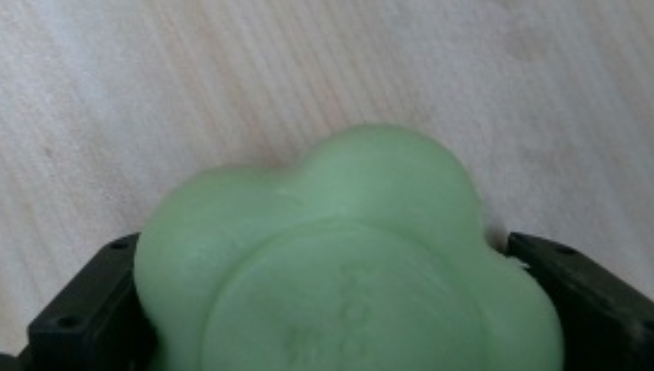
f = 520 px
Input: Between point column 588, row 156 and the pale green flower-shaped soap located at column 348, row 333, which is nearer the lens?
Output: the pale green flower-shaped soap located at column 348, row 333
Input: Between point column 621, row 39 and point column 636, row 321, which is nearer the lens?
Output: point column 636, row 321
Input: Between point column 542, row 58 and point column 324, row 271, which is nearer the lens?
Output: point column 324, row 271
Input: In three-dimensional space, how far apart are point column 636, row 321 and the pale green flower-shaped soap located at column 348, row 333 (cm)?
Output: 3.7 cm
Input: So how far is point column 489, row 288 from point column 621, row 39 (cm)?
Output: 6.6 cm
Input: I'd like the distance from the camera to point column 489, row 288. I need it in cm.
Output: 6.8 cm
